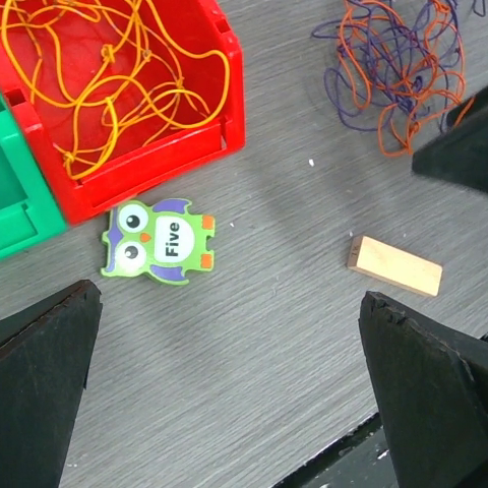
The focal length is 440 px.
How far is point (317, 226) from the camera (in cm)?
32.9
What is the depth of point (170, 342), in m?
0.286
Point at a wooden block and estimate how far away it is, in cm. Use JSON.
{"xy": [382, 261], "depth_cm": 32.6}
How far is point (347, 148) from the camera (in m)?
0.345
